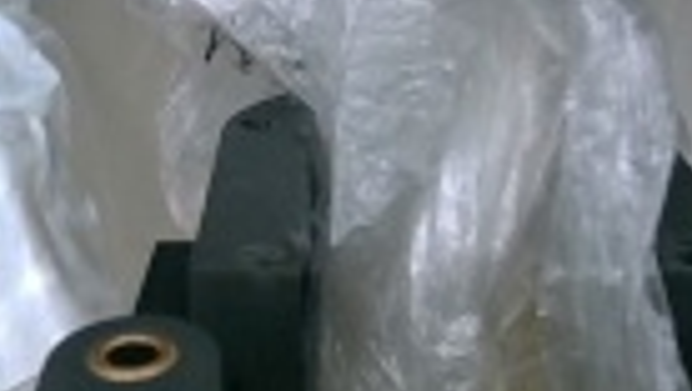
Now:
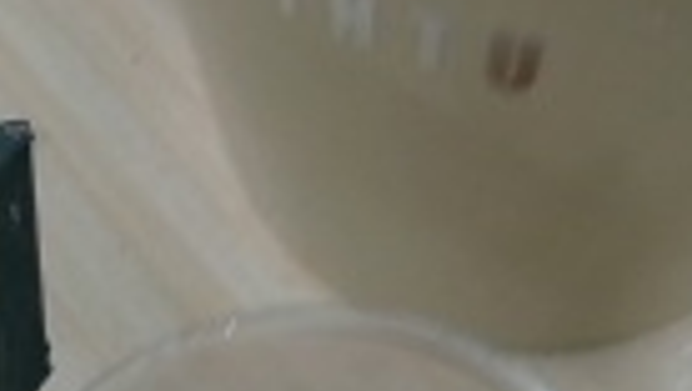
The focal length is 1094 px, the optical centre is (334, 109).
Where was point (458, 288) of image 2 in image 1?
out of view
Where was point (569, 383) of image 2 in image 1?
out of view
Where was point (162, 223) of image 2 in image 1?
out of view
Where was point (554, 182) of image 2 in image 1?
out of view
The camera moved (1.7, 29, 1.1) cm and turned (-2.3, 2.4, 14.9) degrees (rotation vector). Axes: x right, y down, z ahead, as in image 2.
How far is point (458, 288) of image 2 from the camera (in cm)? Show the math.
Same point in image 1: out of view, so can't triangulate
Depth by eye: about 20.5 cm
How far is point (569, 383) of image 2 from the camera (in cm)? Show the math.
Same point in image 1: out of view, so can't triangulate
Depth by eye: about 21.9 cm
